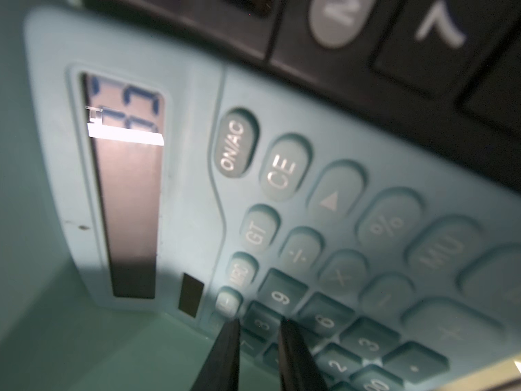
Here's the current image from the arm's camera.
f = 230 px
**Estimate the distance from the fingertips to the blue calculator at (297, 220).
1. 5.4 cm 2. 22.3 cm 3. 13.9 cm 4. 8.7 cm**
1.

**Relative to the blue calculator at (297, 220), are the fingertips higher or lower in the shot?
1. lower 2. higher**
1.

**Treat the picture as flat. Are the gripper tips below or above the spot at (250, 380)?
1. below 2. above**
2.

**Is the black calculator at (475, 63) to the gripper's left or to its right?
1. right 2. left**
1.

